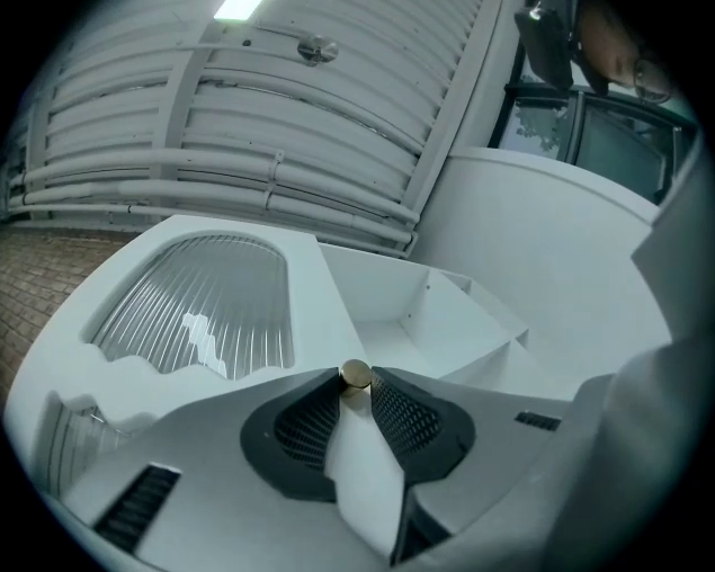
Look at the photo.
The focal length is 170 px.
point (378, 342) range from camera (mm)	527
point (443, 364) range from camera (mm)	467
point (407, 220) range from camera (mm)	1117
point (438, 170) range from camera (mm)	1146
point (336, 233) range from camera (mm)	1031
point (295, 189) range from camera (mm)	838
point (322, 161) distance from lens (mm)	1047
